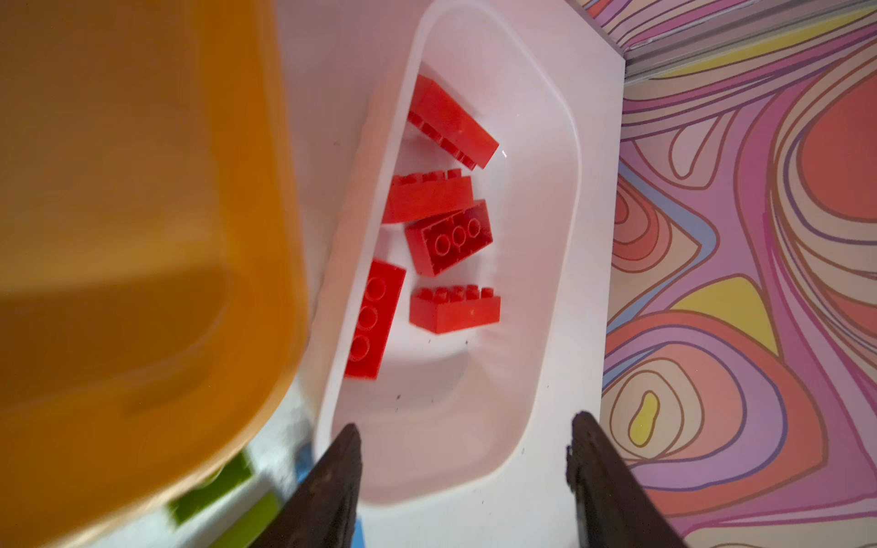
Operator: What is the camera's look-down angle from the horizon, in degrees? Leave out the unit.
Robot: 49
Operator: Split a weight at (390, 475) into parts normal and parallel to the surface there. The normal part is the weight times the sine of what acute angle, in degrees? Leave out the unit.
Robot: 4
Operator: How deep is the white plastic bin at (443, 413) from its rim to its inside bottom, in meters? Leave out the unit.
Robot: 0.064
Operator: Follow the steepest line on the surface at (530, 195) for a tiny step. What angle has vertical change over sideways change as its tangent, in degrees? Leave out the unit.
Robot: 82
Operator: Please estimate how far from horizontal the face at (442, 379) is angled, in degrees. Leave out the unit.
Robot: 2
